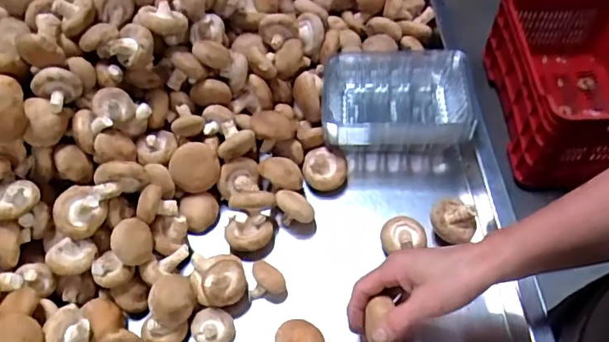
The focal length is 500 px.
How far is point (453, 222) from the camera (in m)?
0.545
